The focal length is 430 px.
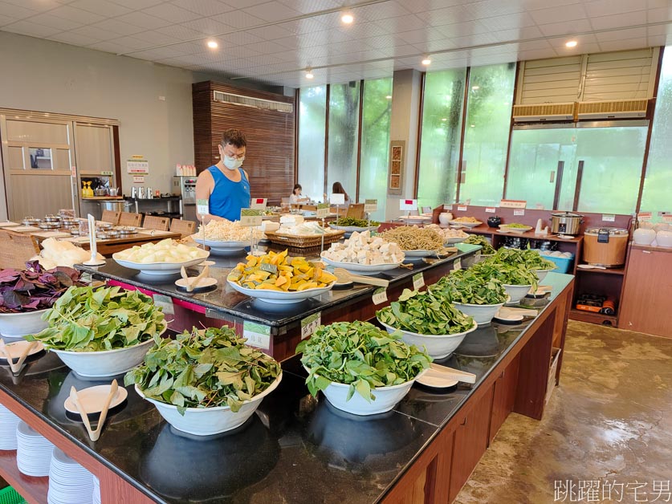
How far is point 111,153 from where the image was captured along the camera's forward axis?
742cm

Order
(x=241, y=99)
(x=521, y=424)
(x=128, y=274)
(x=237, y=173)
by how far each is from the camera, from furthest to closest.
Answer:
(x=241, y=99)
(x=237, y=173)
(x=521, y=424)
(x=128, y=274)

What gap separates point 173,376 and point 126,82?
7898 millimetres

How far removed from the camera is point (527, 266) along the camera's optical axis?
2584 millimetres

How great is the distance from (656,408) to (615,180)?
191 inches

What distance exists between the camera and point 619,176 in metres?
6.74

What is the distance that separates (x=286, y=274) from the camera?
4.88ft

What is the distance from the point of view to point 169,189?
8.28m

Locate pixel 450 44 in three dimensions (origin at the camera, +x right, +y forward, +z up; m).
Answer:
(1.68, 6.37, 3.06)

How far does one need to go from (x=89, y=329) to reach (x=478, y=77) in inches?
320

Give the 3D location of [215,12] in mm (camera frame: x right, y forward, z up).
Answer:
(-1433, 5137, 2852)

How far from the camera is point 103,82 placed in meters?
7.18

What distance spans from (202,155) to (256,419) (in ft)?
26.4

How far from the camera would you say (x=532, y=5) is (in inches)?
187

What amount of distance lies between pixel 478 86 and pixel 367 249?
277 inches

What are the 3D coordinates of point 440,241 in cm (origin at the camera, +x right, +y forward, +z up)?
(60, 249, 6)

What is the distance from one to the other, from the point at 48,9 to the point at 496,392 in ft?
20.6

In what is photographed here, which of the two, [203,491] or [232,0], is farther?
[232,0]

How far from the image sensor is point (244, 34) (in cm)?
602

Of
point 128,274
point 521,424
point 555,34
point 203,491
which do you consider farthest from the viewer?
point 555,34

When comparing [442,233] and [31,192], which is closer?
[442,233]

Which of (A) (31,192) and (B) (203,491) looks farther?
(A) (31,192)

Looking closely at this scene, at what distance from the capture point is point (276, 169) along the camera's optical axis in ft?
32.0
